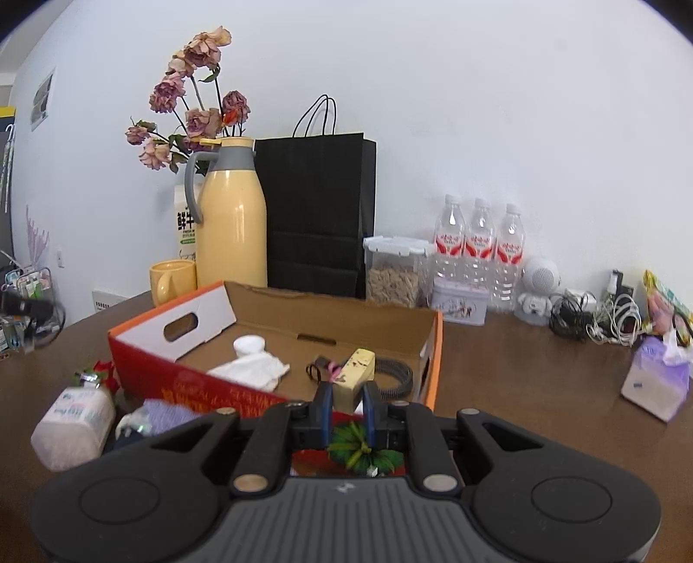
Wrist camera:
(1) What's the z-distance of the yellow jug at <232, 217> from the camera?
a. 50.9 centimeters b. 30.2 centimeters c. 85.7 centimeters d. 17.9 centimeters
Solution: a
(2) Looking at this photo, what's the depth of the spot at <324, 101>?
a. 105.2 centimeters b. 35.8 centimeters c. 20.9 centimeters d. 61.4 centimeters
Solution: d
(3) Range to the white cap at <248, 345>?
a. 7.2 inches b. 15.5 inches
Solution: b
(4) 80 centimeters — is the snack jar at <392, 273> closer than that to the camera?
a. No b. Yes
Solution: b
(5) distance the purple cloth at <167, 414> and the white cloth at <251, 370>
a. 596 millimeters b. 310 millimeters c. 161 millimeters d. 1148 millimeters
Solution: c
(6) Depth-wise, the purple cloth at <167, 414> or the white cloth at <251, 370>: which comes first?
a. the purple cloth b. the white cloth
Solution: a
